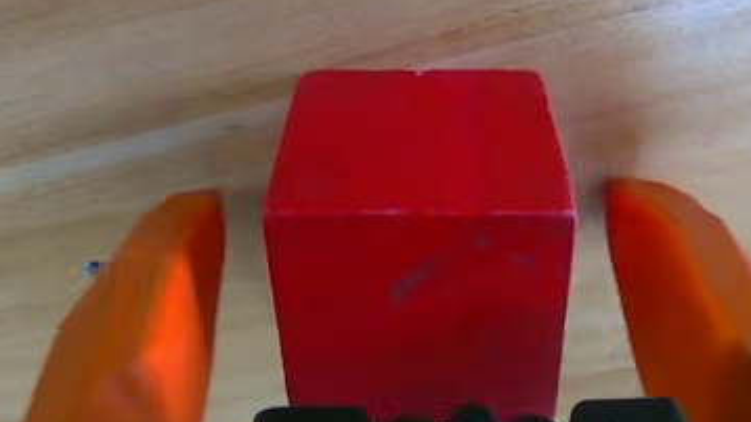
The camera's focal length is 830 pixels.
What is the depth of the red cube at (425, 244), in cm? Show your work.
Real size ≈ 3.9 cm
Opposite edges: (267, 244), (573, 244)
Apparent size = 573 − 267 = 306 px
Depth = focal length × real size / apparent size = 830 × 3.9 / 306 = 10.6 cm
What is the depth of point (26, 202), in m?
0.157
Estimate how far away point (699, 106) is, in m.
0.138
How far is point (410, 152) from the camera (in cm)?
11.6
